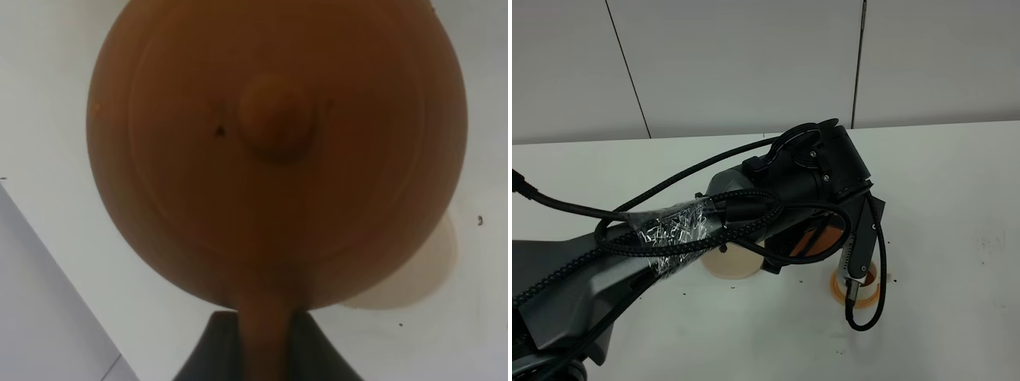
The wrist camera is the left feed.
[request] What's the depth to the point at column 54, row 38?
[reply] I'd estimate 11.1 inches.
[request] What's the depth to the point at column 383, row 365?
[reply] I'd estimate 13.0 inches.
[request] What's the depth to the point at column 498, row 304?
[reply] I'd estimate 10.6 inches.
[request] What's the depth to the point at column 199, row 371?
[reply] I'd estimate 3.6 inches.
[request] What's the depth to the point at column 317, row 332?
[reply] I'd estimate 4.2 inches.
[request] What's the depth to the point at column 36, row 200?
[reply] I'd estimate 14.4 inches.
